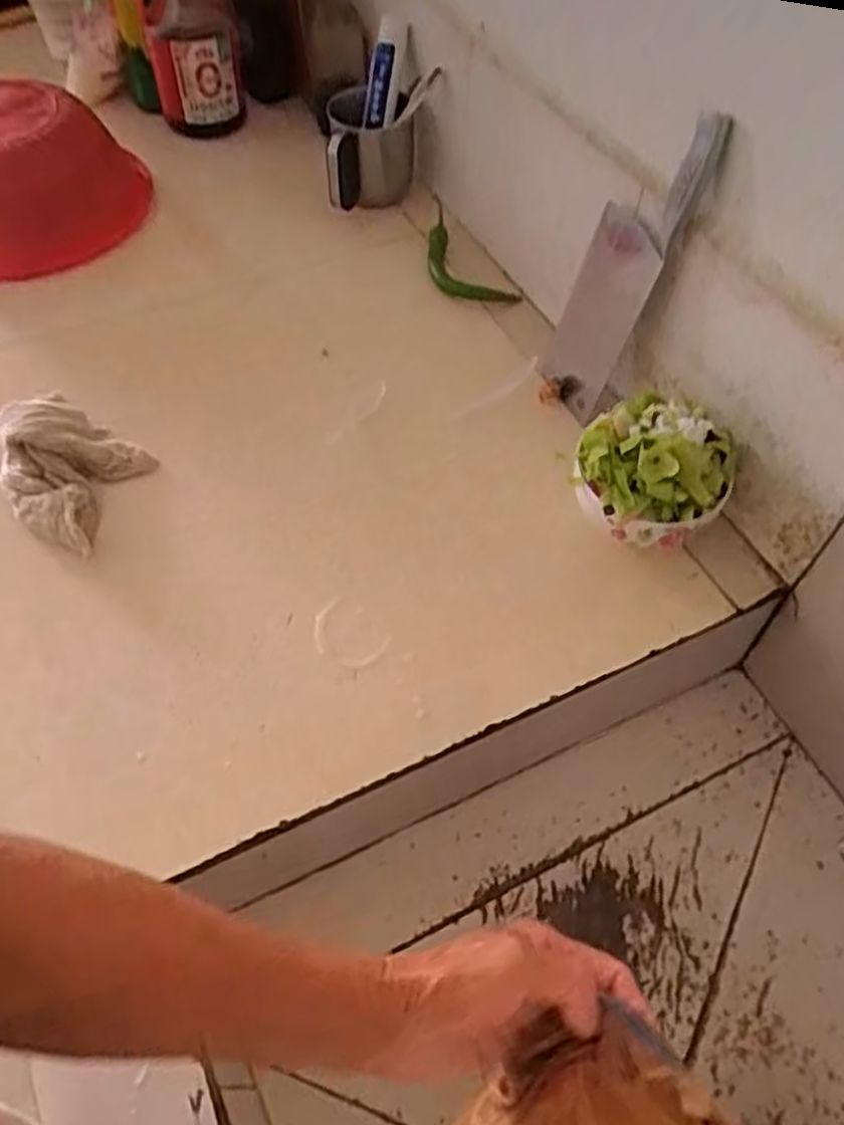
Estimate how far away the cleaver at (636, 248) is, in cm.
71.5
